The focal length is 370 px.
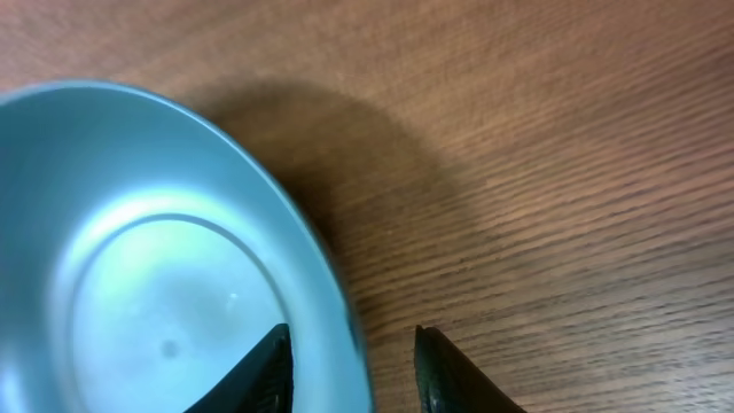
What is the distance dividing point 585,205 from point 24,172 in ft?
0.652

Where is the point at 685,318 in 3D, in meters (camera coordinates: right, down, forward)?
(0.102, 0.036, 0.117)

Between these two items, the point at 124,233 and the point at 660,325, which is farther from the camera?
the point at 124,233

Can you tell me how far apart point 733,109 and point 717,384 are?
3.38 inches

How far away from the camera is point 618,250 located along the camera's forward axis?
0.399 feet

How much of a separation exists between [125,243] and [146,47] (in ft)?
0.291

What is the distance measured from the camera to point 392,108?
0.460 feet

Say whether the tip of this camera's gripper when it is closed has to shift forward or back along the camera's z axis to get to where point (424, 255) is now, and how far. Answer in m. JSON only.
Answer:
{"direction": "forward", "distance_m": 0.042}

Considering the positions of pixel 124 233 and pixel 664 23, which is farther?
pixel 124 233

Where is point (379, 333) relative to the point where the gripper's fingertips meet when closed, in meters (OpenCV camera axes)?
(0.006, 0.013, 0.045)

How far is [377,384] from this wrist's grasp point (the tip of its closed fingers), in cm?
5.6

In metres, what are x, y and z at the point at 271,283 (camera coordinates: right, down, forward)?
(-0.033, 0.028, 0.133)

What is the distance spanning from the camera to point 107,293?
0.153 m

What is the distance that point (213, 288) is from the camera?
0.461 ft

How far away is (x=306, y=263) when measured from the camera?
12.6 centimetres

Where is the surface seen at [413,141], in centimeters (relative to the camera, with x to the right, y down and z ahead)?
(1.8, -2.3, 13.8)

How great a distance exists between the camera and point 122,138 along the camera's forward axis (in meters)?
0.129

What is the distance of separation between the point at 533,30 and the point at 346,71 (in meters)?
0.068

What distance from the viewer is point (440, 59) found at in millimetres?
136

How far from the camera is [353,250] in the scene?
0.143 m

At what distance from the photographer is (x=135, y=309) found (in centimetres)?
15.0

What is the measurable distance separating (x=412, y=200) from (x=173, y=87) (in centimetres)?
11.6

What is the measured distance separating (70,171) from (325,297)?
10.7cm

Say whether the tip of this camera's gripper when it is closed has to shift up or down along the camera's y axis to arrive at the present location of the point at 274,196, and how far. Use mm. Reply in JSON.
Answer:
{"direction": "up", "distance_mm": 38}

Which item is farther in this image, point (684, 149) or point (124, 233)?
point (124, 233)
